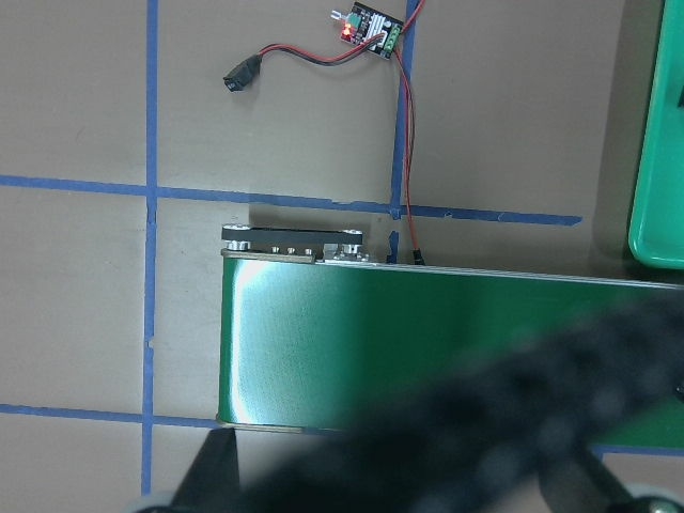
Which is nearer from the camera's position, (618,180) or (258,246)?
(258,246)

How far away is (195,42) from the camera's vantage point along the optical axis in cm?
46.6

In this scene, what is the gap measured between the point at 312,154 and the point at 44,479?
45.2 centimetres

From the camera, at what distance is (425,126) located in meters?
0.479

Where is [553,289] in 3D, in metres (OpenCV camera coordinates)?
(0.179, 0.026, 0.427)

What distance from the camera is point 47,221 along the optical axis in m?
0.491

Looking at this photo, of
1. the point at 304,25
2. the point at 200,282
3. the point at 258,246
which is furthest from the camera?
the point at 200,282

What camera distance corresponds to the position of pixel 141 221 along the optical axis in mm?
491

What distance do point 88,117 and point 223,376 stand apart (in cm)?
28.1

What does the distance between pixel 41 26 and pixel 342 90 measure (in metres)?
0.290

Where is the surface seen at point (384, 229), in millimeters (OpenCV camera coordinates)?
(39, -29, 493)

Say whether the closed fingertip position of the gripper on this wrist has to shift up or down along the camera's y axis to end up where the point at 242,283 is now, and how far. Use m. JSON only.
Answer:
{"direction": "up", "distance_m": 0.036}

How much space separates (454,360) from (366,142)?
0.723ft

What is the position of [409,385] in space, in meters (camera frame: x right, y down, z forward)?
(0.057, 0.112, 0.437)

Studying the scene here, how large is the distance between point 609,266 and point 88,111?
536mm

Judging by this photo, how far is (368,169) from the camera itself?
1.587 ft

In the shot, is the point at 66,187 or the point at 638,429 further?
the point at 66,187

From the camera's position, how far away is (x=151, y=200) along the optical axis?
1.599ft

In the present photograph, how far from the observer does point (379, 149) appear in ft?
1.578

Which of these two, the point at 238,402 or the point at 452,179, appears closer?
the point at 238,402

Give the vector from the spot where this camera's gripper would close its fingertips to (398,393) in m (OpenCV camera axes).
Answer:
(0.035, 0.062, 0.278)

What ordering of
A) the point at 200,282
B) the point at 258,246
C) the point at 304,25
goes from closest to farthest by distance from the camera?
the point at 258,246 < the point at 304,25 < the point at 200,282

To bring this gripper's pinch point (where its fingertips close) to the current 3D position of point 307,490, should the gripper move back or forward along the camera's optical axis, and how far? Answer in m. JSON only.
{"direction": "back", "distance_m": 0.023}

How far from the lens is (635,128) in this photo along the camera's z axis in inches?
18.89

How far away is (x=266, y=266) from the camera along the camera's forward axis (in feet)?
1.393

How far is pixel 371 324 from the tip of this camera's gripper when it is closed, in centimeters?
27.1

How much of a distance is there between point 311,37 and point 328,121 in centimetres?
7.8
